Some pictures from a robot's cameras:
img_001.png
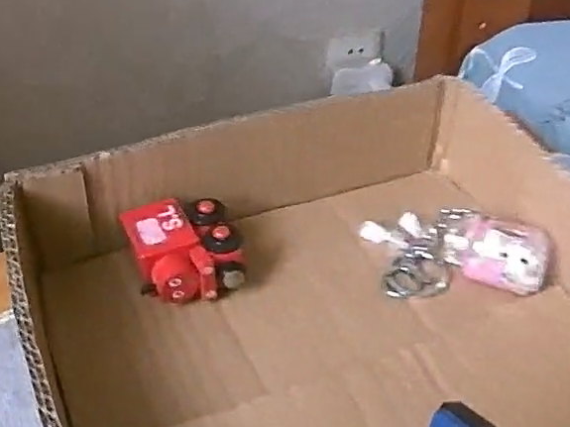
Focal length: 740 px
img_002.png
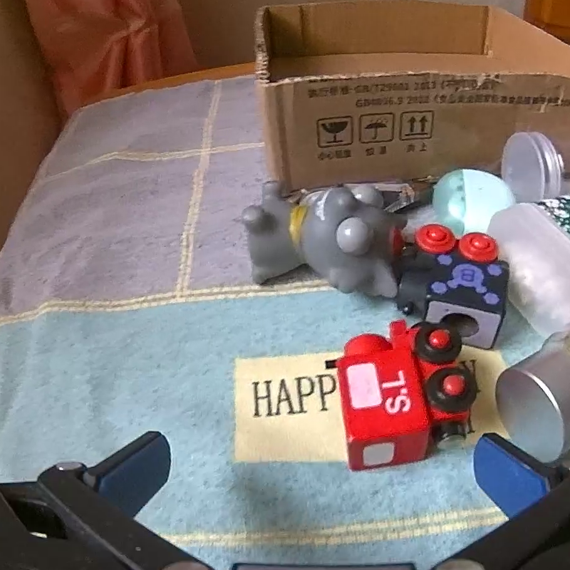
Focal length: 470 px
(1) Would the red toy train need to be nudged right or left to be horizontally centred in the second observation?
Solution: left
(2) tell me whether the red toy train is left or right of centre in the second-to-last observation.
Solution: left
